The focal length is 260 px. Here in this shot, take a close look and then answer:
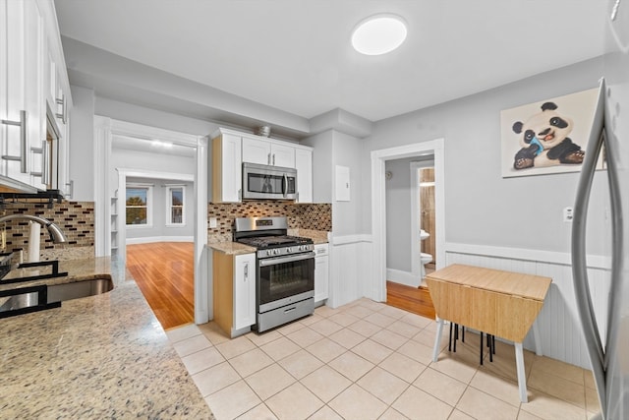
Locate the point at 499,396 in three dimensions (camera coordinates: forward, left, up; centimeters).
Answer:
(184, -132, -133)

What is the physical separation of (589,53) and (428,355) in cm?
282

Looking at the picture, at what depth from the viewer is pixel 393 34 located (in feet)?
6.06

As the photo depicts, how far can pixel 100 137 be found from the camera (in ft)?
7.73

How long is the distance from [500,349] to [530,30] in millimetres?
2667

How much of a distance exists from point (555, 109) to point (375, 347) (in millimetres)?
2678

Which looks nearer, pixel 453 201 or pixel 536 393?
pixel 536 393

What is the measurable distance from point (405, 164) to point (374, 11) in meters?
3.04

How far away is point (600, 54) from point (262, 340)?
380cm

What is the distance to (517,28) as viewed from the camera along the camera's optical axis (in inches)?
70.2

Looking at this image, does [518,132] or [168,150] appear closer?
[518,132]

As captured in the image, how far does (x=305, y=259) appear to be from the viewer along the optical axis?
313 centimetres

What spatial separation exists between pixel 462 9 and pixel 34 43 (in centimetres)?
214

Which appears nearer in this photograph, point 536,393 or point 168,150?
point 536,393

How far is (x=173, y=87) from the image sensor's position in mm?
2393

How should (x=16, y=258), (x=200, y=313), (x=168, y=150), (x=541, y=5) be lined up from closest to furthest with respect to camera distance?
1. (x=541, y=5)
2. (x=16, y=258)
3. (x=200, y=313)
4. (x=168, y=150)

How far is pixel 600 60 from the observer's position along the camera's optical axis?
2066 mm

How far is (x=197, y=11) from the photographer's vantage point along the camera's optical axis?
1.64 m

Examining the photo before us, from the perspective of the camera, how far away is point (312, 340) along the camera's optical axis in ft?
8.53

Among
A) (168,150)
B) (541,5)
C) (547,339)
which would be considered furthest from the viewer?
(168,150)

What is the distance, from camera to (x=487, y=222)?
2652mm

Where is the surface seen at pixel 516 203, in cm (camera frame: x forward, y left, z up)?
(248, -193, 7)

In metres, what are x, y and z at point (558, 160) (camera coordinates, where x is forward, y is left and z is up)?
(2.24, -2.12, 0.43)
